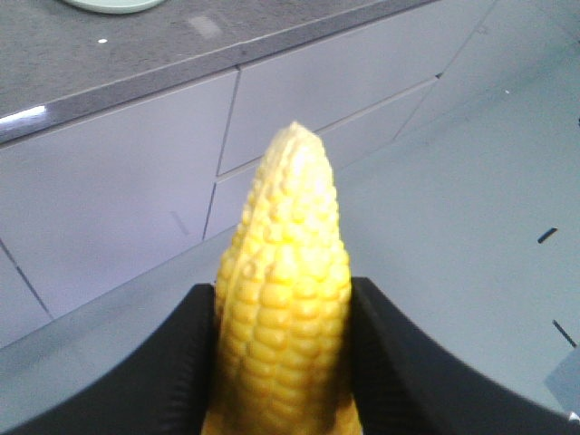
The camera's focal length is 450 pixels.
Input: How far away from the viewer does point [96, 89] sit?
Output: 52.7 centimetres
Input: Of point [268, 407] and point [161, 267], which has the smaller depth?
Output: Point [268, 407]
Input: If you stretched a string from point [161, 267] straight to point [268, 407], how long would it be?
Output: 123.7 centimetres
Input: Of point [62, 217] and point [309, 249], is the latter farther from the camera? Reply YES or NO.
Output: NO
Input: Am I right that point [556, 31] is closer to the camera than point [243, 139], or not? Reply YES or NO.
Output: NO
